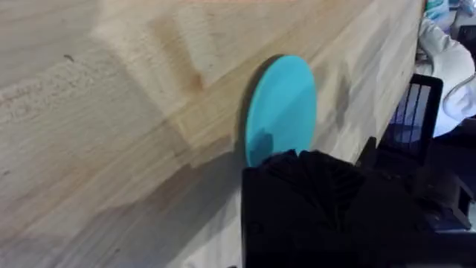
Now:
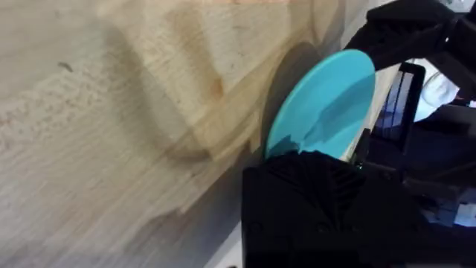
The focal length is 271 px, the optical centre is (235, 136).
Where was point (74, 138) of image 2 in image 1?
[75, 111]
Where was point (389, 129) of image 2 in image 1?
[408, 144]
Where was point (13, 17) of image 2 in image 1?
[34, 22]
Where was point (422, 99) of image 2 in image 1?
[442, 111]
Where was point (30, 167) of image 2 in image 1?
[42, 127]
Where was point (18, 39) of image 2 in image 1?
[37, 37]
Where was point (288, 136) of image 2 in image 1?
[263, 128]
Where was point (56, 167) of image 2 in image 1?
[61, 131]
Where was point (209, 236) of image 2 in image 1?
[194, 213]
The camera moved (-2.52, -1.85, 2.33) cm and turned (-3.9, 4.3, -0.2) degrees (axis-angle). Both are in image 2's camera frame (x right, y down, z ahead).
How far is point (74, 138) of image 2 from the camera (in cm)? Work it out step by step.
In image 1: (75, 111)
Lens distortion: small
With the camera's turn undone = (75, 111) rotated by (3.9, -4.3, 0.2) degrees = (45, 90)
Shift in y = 90 − 138 = -48 px
Pixels from centre = 90 − 136 = -46 px
Depth = (focal length × move down − pixels from centre × move ahead) / shift = (271 × (-1.85) − (-46) × 2.33) / (-48) = (-501.35 − (-107.18)) / (-48) = -394.17 / (-48) = 8.2 cm
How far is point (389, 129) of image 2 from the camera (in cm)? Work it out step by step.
In image 1: (408, 144)
Lens distortion: small
With the camera's turn undone = (408, 144) rotated by (3.9, -4.3, 0.2) degrees = (381, 126)
Shift in x = 381 − 389 = -8 px, too small to triangulate
Depth ≈ 129.2 cm
